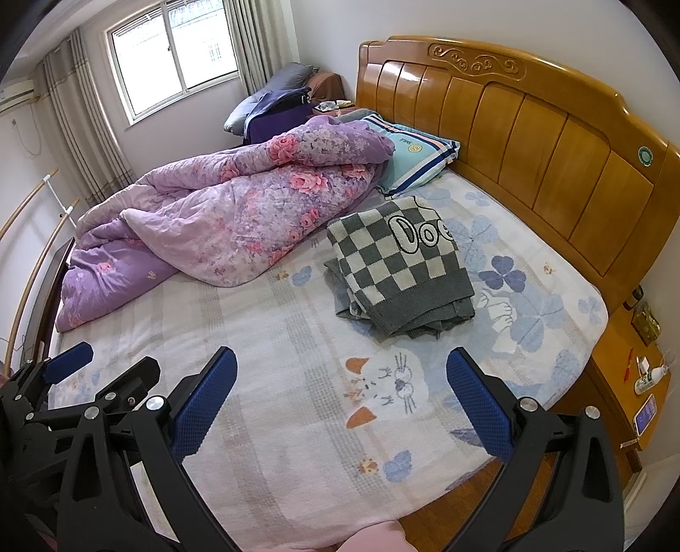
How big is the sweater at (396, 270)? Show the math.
Actual span ≈ 31.0 cm
Edges: (375, 207), (416, 330)
Span in pixels = √((416 − 375)² + (330 − 207)²) = 130 px
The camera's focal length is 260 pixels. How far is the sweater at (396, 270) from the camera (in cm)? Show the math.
Depth = focal length × actual span / span in pixels = 260 × 31.0 / 130 = 62.0 cm
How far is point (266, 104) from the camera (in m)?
1.669
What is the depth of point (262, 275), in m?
0.772
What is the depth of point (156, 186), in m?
1.084
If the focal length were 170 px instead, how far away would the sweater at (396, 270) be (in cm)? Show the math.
Depth = focal length × actual span / span in pixels = 170 × 31.0 / 130 = 40.5 cm
